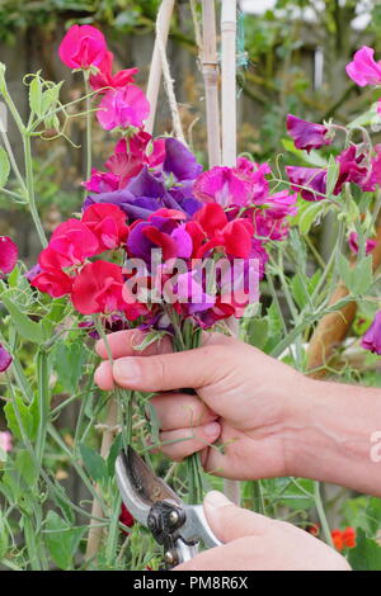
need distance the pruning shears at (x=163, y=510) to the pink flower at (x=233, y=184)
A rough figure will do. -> 20 cm
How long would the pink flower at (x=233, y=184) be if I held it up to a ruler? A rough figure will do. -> 4 cm
